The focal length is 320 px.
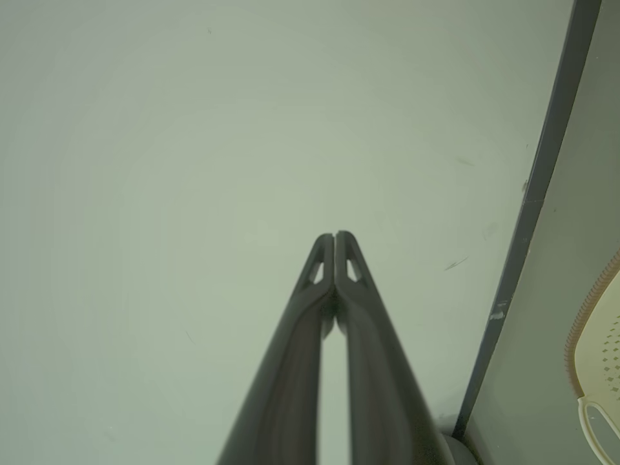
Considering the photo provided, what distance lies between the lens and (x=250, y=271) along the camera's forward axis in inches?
23.76

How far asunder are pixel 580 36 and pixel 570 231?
0.300 metres

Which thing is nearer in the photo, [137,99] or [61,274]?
[137,99]

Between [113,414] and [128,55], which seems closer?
[128,55]

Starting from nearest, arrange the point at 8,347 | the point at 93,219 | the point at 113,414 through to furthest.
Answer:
the point at 93,219, the point at 8,347, the point at 113,414

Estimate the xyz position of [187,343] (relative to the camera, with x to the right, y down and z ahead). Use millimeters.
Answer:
(-259, 235, 682)

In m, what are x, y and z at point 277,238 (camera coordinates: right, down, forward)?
(-0.058, 0.011, 0.579)

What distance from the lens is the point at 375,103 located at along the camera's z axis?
1.649 feet

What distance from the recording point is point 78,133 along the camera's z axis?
0.462 metres

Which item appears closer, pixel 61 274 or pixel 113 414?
pixel 61 274

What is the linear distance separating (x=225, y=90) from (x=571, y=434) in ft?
2.784

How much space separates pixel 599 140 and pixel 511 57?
182mm

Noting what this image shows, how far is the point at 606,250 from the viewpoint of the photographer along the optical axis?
0.445m

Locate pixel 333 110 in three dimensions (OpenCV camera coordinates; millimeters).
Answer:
(39, -194, 500)

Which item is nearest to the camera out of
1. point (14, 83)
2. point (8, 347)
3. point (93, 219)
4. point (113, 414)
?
point (14, 83)

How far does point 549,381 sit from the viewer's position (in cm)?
60.1

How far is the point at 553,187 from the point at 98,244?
790 mm

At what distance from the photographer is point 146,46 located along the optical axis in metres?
0.430

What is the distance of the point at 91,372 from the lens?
2.242ft

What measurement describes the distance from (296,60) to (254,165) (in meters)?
0.169

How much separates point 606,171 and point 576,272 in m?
0.176

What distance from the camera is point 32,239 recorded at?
0.528 metres

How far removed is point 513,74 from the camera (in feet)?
1.625
